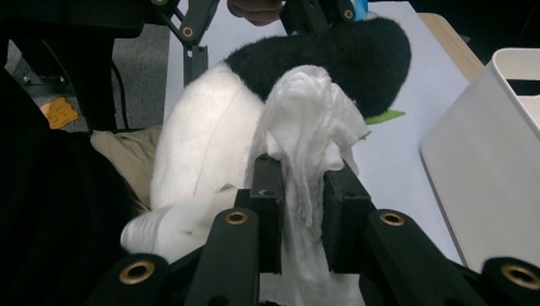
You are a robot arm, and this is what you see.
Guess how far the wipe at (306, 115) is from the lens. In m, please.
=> The wipe at (306, 115) sits about 0.087 meters away.
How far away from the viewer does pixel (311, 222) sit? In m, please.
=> About 0.087 meters.
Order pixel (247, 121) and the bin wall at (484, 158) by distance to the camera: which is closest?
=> That would be pixel (247, 121).
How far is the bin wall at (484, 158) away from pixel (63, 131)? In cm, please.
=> I get 53.9 centimeters.
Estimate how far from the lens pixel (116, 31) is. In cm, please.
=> Somewhere near 41.2 centimeters.
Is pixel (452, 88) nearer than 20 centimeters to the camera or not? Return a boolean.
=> false
